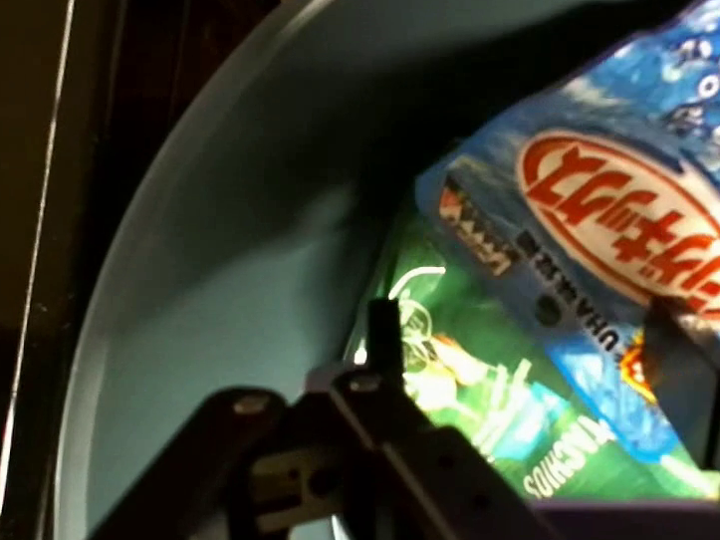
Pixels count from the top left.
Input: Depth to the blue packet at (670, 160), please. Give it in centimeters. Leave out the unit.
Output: 17.7
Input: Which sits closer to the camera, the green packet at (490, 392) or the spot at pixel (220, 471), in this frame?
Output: spot at pixel (220, 471)
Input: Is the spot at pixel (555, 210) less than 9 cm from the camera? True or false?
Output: False.
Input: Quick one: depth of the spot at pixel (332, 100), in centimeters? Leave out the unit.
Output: 19.3
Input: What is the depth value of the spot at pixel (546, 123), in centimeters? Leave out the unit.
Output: 18.8
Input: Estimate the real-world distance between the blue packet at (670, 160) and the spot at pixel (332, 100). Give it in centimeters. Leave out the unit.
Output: 8.7
